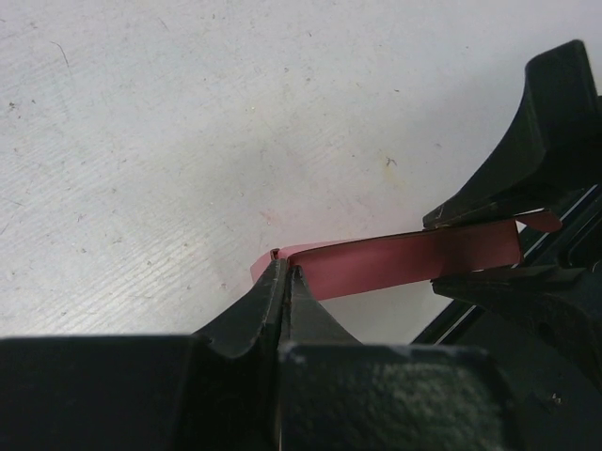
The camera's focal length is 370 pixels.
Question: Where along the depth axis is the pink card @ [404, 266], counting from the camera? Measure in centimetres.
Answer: 16.2 centimetres

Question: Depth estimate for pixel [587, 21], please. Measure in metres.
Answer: 0.350 metres

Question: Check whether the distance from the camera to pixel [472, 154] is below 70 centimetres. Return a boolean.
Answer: true

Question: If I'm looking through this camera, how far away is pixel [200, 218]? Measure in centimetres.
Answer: 22.9 centimetres

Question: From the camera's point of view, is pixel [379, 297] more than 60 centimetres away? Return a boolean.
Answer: false

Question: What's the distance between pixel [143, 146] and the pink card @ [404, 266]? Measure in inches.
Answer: 6.8 inches

